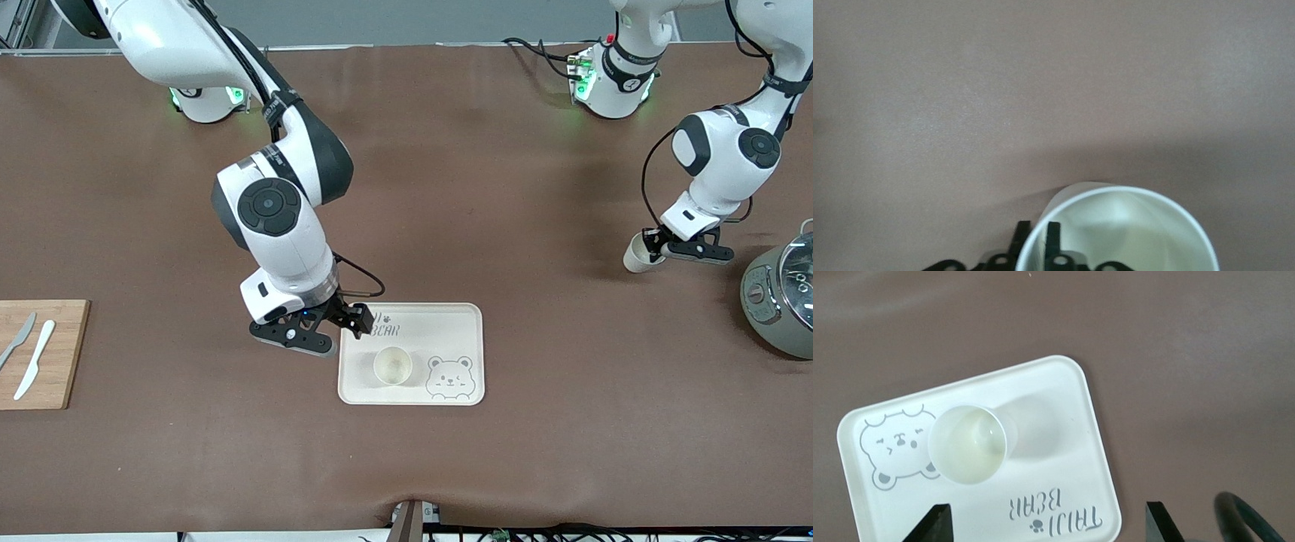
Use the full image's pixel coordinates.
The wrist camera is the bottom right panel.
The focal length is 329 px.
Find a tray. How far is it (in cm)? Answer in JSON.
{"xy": [1075, 405], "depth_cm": 37.7}
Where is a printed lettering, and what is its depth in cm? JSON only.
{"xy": [1055, 499], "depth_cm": 37.7}
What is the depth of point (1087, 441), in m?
0.375
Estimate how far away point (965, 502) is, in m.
0.388
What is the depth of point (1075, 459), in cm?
37.6
